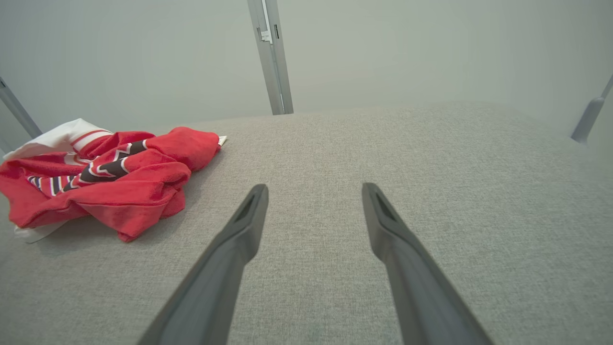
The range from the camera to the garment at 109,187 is 211 millimeters.
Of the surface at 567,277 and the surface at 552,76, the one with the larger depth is the surface at 552,76.
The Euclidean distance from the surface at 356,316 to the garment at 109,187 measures 236 millimeters.
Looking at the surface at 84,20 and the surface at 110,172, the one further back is the surface at 84,20.
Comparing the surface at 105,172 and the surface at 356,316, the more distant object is the surface at 105,172.
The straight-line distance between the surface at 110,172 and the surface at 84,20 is 787 millimeters.
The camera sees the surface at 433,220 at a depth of 213 millimeters.
